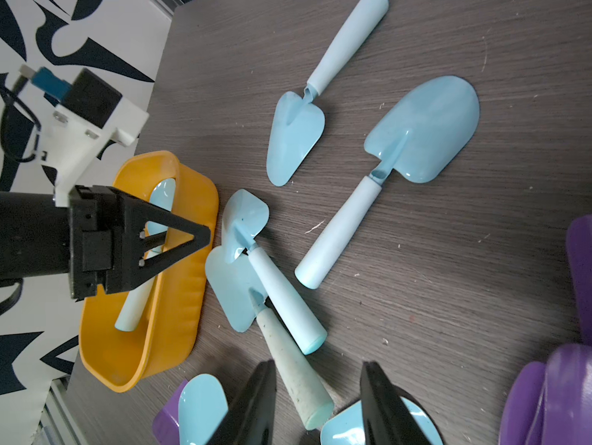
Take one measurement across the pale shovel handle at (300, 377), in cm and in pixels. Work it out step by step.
Physical span ≈ 10.2 cm
Endpoints: (267, 308), (323, 424)
Span in pixels = √((323 − 267)² + (424 − 308)²) = 129 px
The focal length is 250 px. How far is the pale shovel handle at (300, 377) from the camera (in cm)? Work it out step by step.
Distance = focal length × physical span / span in pixels = 250 × 10.2 / 129 = 19.8 cm
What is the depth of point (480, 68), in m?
0.199
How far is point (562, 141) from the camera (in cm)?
16.5
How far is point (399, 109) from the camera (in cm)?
20.6
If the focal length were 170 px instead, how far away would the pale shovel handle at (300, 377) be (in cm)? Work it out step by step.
Distance = focal length × physical span / span in pixels = 170 × 10.2 / 129 = 13.4 cm
